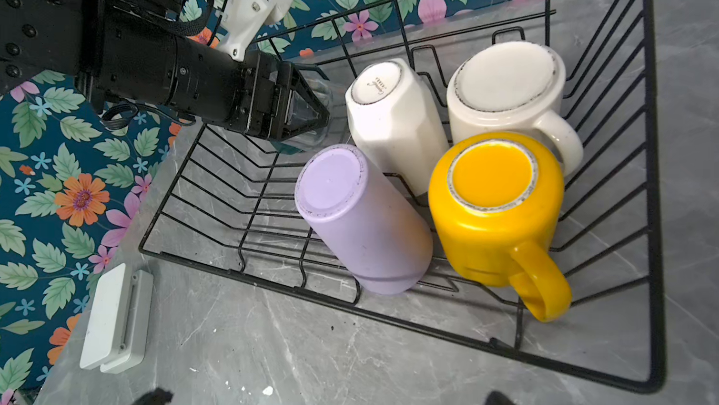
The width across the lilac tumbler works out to 65 mm.
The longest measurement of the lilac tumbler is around 142 mm.
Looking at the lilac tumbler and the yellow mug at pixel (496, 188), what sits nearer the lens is the yellow mug.
